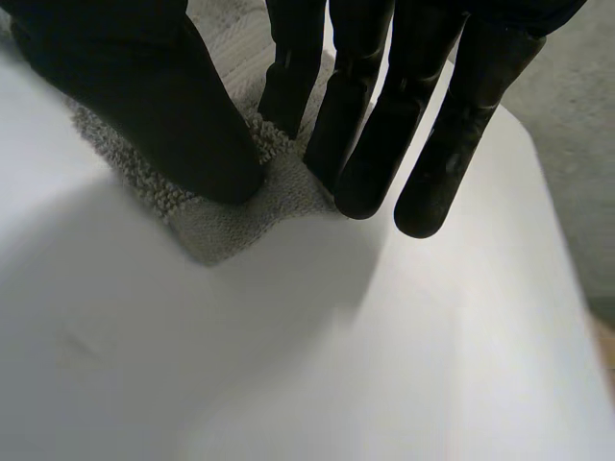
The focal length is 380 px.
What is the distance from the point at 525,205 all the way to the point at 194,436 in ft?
1.196

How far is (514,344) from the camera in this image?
0.677 feet

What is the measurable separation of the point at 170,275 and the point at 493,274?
200 millimetres

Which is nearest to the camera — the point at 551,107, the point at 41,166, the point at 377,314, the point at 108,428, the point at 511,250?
the point at 108,428

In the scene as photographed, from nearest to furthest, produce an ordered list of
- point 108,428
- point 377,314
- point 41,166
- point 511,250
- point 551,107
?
point 108,428 < point 41,166 < point 377,314 < point 511,250 < point 551,107

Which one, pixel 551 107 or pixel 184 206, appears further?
pixel 551 107

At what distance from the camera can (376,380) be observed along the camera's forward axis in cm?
13.7

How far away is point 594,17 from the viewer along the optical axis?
0.519 m

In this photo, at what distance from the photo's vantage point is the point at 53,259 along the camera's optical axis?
10.0 cm

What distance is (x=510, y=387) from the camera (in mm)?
185

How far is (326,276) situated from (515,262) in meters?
0.186

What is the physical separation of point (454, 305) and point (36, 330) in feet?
0.564

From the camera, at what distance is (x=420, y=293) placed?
0.178 meters

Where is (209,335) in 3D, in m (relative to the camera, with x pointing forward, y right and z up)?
(0.111, -0.028, -0.032)

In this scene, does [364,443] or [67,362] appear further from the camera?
[364,443]

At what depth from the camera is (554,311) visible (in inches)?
10.33

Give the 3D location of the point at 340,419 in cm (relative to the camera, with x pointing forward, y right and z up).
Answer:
(12.2, 1.2, -6.2)

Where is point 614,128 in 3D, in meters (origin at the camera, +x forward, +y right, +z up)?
(0.577, 0.477, 0.153)

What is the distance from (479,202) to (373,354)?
0.644 feet

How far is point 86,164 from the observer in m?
0.121

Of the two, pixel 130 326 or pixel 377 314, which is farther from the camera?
pixel 377 314

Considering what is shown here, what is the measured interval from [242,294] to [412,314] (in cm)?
8.2

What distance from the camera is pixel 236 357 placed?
11.2cm
